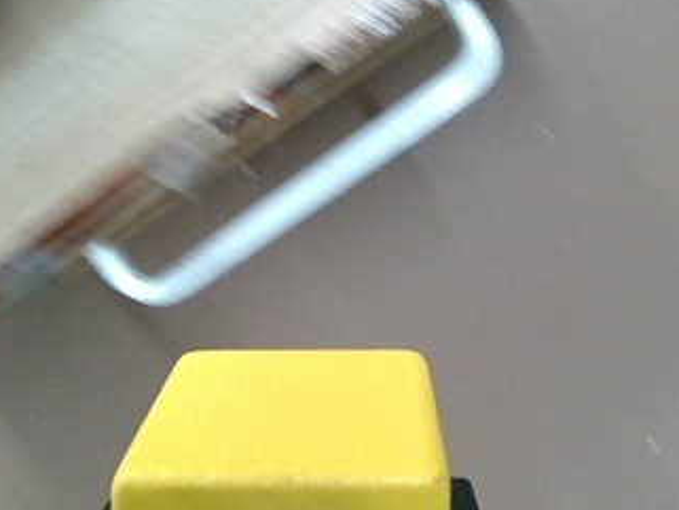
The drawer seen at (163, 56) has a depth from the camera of 32.4 centimeters.
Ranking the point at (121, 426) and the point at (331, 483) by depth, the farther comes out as the point at (121, 426).
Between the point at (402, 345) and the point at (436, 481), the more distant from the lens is the point at (402, 345).
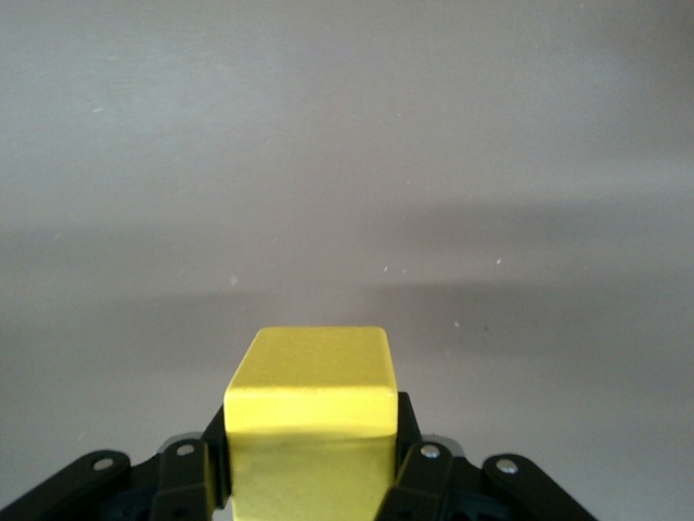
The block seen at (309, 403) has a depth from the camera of 11.7 centimeters.
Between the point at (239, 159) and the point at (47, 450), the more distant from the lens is the point at (47, 450).
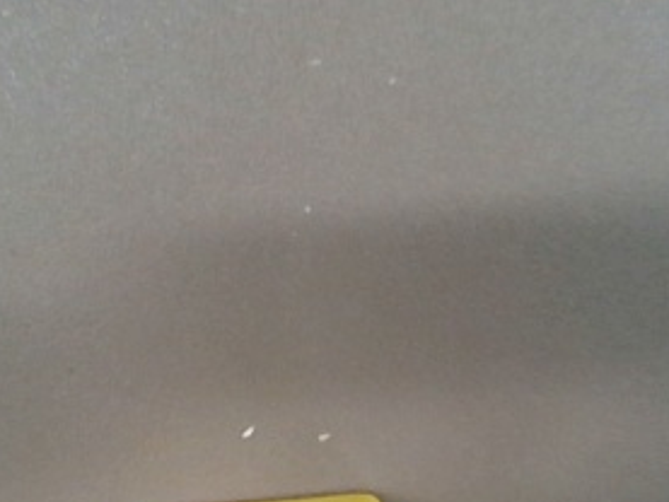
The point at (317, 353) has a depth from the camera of 16.0 centimeters.
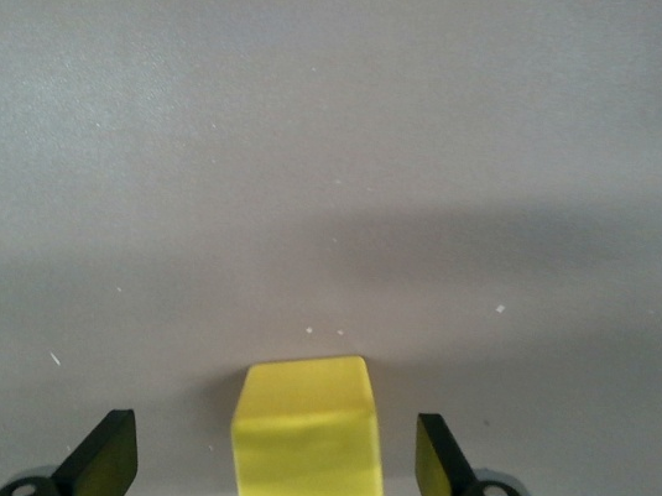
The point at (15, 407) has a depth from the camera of 20.5 centimeters.
